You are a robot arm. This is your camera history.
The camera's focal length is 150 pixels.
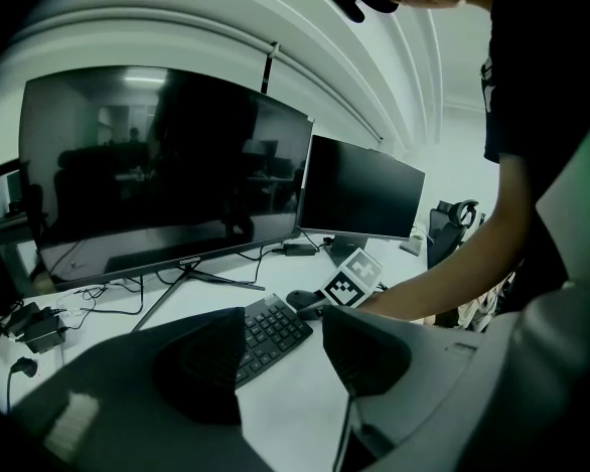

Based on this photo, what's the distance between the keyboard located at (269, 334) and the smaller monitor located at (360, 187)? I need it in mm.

518 millimetres

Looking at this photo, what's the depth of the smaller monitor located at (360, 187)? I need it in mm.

506 millimetres

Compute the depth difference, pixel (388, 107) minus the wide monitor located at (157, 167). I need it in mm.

954 millimetres

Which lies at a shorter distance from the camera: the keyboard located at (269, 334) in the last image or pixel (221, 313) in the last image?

Pixel (221, 313) in the last image

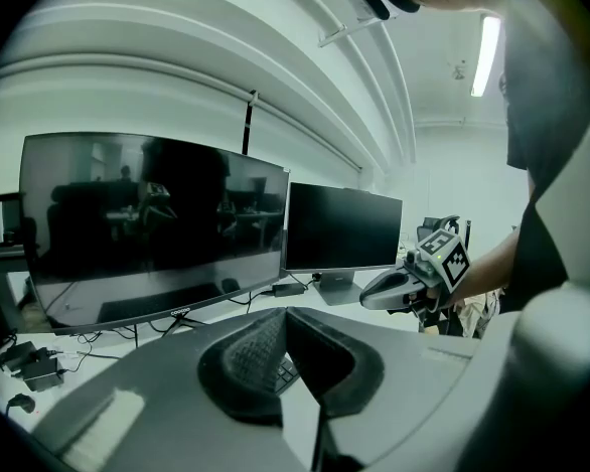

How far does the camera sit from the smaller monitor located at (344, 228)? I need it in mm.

568 millimetres

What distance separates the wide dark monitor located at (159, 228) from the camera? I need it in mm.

222 millimetres

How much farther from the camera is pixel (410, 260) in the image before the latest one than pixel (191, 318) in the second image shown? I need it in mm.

341 millimetres

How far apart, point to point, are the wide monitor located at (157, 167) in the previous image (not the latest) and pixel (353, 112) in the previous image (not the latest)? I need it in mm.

1542 millimetres

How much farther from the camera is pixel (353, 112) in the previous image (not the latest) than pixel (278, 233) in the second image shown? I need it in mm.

636 millimetres

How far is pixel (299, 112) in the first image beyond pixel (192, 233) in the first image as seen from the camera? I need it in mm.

51 millimetres

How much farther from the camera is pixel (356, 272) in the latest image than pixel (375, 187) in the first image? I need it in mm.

358 millimetres

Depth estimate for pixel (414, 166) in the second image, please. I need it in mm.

2174 millimetres

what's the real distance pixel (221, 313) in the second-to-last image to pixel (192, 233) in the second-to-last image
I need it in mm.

254 millimetres

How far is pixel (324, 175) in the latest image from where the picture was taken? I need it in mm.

1355 millimetres

